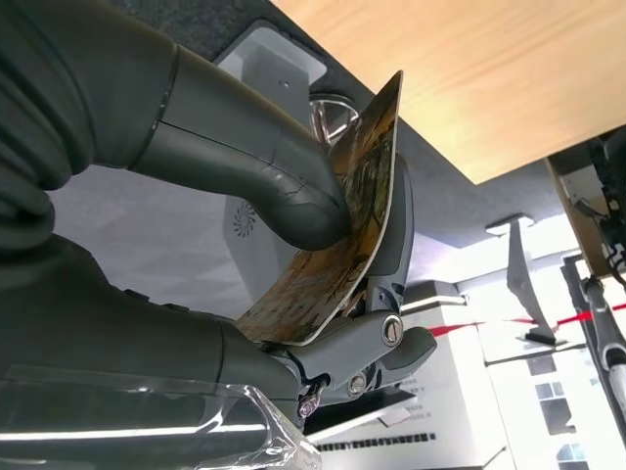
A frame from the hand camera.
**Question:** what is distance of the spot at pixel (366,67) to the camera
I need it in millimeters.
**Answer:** 293

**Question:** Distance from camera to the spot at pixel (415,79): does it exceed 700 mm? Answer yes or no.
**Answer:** no

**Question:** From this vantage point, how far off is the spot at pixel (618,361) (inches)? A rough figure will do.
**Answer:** 58

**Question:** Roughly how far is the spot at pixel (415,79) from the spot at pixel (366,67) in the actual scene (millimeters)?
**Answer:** 45

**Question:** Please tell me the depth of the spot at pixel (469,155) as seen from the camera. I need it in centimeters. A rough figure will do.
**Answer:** 45

